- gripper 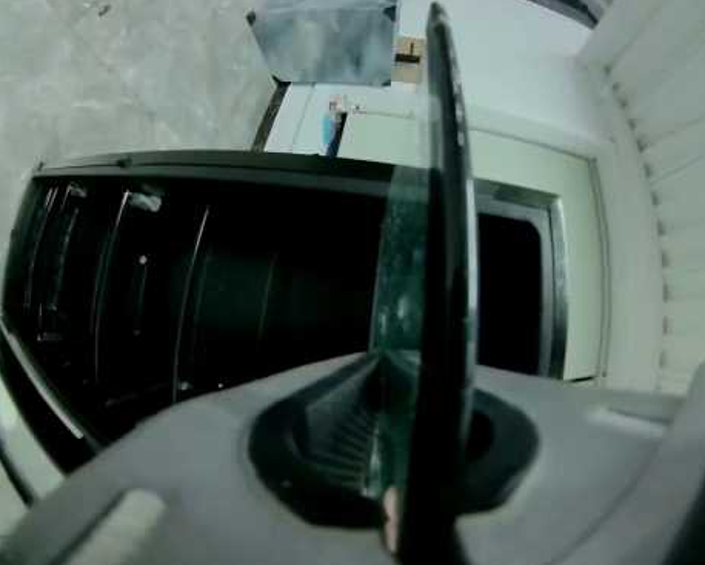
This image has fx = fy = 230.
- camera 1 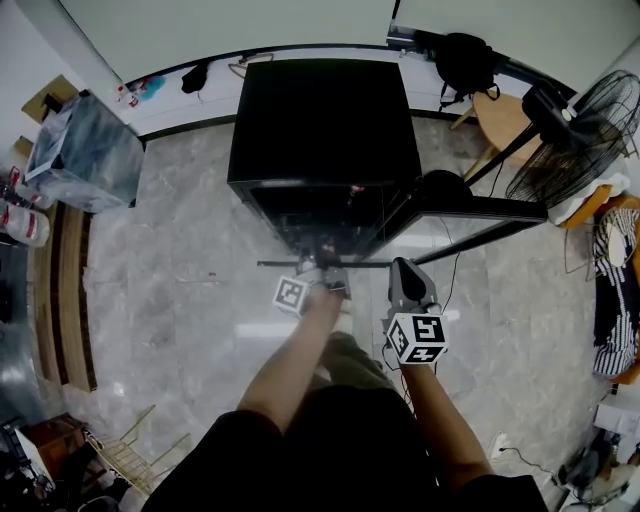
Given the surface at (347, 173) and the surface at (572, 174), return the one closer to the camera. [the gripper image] The surface at (347, 173)
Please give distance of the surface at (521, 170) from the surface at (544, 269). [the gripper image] 1.78 m
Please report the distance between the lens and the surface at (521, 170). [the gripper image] 1.33 m
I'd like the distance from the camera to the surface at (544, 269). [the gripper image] 0.17 m
